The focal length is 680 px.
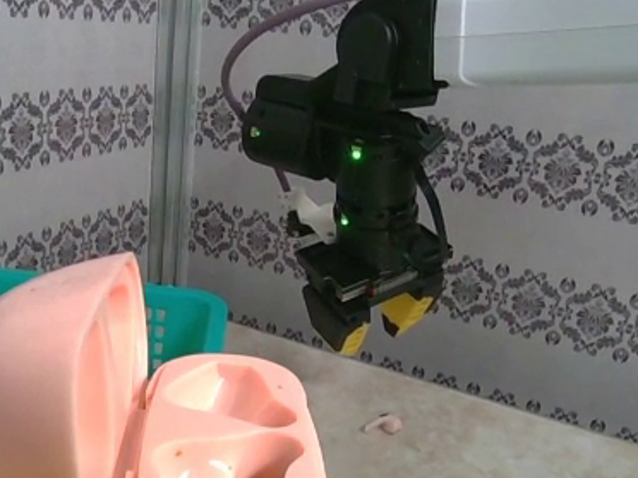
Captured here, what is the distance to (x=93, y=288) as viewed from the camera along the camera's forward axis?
0.243 ft

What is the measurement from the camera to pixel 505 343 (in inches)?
28.13

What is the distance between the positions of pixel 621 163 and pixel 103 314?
2.100 feet

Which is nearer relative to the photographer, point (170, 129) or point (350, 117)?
point (350, 117)

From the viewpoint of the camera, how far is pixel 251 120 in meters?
0.502

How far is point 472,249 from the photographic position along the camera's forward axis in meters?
0.706

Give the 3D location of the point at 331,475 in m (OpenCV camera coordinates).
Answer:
(0.009, 0.177, 0.502)

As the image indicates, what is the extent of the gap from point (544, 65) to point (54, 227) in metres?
0.473

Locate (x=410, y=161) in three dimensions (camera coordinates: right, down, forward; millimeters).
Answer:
(59, -50, 463)

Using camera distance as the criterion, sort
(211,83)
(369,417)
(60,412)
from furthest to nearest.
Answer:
(211,83), (369,417), (60,412)

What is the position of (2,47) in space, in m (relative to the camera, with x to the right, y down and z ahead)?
(-0.268, -0.164, 0.549)

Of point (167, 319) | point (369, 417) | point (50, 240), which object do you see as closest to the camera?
point (167, 319)

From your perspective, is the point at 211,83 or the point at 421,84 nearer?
the point at 421,84

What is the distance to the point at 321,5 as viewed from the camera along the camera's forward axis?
451 mm

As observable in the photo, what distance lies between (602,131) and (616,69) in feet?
0.924

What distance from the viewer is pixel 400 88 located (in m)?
0.430

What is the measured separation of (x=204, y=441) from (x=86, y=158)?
0.653 metres

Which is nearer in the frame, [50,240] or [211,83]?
[50,240]

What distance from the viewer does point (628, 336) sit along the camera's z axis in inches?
26.42

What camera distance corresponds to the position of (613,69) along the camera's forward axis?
0.377 meters

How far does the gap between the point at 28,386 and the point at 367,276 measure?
17.53 inches

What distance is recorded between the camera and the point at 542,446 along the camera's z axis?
58.6 cm

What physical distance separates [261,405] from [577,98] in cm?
61.7
